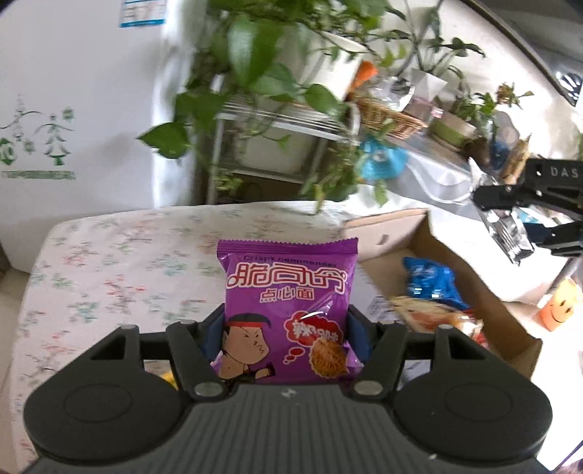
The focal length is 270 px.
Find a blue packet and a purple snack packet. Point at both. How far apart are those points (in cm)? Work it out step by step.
Blue packet: at (430, 284), depth ≈ 30.9 cm
Purple snack packet: at (288, 310), depth ≈ 12.8 cm
Gap across the image ≈ 18.2 cm
Depth gap = 30.9 - 12.8 = 18.1 cm
Total distance = sqrt(gap across the image^2 + depth gap^2) = sqrt(18.2^2 + 18.1^2) = 25.7 cm
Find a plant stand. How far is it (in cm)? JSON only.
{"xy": [277, 120], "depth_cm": 36.2}
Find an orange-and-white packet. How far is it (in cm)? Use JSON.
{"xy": [430, 314], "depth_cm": 24.4}
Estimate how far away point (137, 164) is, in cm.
33.7
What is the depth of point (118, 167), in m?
0.333
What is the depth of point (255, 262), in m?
0.150
